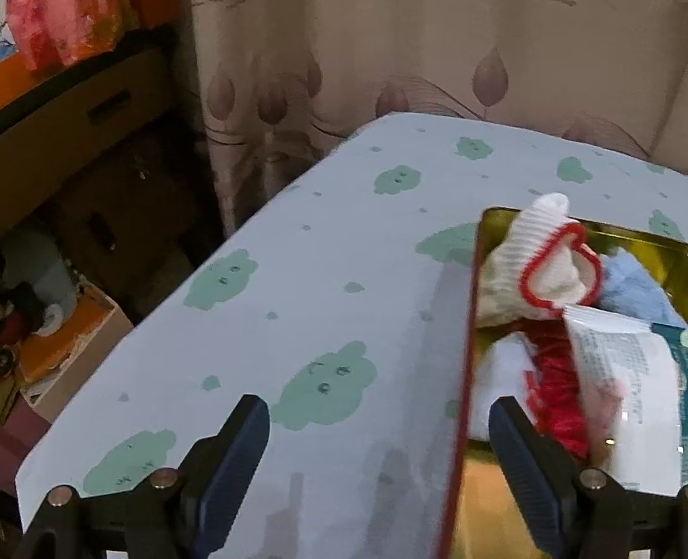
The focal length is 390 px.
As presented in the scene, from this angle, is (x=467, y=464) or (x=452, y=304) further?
(x=452, y=304)

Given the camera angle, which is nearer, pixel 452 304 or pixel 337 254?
pixel 452 304

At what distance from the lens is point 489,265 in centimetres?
21.2

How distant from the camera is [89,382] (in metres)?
0.22

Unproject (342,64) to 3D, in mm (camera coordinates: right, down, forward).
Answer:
(-8, -317, 509)

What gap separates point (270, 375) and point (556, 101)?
1.603 feet

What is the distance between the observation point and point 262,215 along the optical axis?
347mm

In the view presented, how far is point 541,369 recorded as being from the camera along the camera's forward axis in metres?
0.18

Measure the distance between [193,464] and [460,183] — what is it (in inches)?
13.97

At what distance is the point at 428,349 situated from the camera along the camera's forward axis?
21.7 centimetres

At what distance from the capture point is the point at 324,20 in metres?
0.46

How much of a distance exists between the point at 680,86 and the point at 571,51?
0.15 m

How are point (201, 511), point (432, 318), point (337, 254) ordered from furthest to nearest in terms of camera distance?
point (337, 254), point (432, 318), point (201, 511)

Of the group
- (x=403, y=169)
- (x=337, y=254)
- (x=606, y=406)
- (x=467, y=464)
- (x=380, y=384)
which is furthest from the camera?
(x=403, y=169)

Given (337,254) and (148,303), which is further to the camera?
(148,303)

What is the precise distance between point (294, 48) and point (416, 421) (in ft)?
1.96

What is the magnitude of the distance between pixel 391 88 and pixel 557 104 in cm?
24.9

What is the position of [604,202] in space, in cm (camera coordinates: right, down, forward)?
(26.6, -8.3, 32.8)

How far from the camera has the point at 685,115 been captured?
318 mm

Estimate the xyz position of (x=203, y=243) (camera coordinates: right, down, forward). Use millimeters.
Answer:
(-351, -90, 918)

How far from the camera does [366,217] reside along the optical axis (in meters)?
0.33

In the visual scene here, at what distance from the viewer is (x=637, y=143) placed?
0.39 metres

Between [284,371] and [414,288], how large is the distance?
0.336 feet
